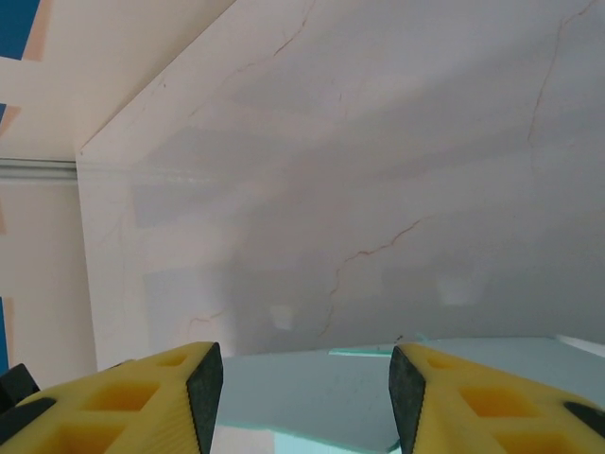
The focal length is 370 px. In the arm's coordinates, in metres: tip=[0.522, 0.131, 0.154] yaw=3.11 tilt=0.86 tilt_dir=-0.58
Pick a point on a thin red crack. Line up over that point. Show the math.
Thin red crack: pixel (395, 238)
Where the gripper would land: (491, 283)
Error right in the image: about -0.056 m
Error up in the image: about 0.019 m
Image right, in the arm's axes = (cos(yaw), sin(yaw)) = (cos(3.11), sin(3.11)) = (-1.000, 0.032)
Image up, in the arm's axes = (-sin(yaw), cos(yaw)) = (-0.032, -1.000)
Move = error right * image right + error up * image up = -0.056 * (-1.000, 0.032) + 0.019 * (-0.032, -1.000) = (0.055, -0.021) m
Target = tip + move = (0.522, 0.131) + (0.055, -0.021) = (0.577, 0.110) m
Distance to move = sqrt(0.055^2 + (-0.021)^2) = 0.059 m
Lined up already (within 0.02 m)? 0.059 >= 0.02, so no
